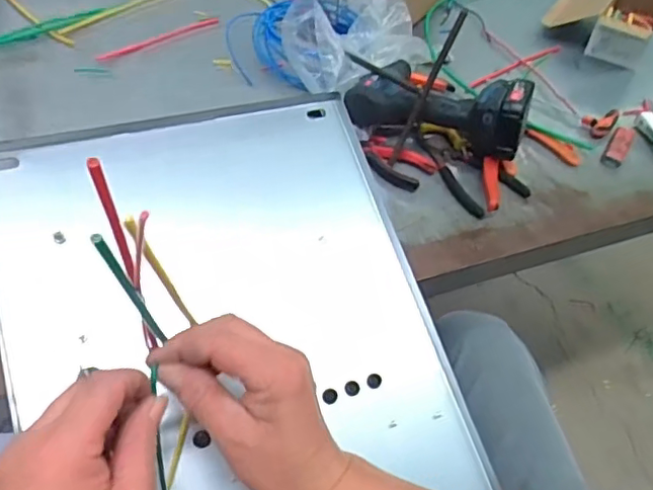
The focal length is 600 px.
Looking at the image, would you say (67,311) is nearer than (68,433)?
No

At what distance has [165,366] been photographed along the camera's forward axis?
1.216 ft

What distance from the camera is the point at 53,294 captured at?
0.467m

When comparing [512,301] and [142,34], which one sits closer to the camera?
[142,34]

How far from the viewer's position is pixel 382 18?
849 mm

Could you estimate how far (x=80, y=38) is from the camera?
865 millimetres

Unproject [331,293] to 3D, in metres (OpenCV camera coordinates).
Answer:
(0.004, 0.042, 0.529)

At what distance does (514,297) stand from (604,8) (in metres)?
0.711

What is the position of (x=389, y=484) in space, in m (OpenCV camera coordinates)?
(0.040, 0.154, 0.385)

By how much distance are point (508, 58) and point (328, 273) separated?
0.587 m

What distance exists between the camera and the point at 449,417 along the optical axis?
502mm

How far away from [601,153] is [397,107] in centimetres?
27.1

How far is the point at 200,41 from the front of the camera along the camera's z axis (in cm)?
88.0

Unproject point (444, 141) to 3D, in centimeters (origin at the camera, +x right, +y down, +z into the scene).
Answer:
(15.2, -13.3, 76.8)

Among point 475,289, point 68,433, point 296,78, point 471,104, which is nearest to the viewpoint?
point 68,433

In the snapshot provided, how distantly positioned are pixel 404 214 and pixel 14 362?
1.388 ft

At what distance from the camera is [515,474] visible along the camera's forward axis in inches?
20.43

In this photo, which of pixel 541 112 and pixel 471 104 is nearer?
pixel 471 104

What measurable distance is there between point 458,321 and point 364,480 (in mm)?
272

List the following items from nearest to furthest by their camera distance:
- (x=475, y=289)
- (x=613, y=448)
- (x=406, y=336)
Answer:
(x=406, y=336)
(x=613, y=448)
(x=475, y=289)

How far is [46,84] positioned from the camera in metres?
0.778

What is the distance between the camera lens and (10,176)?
489 millimetres

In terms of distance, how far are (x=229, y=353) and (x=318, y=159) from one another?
0.261 m
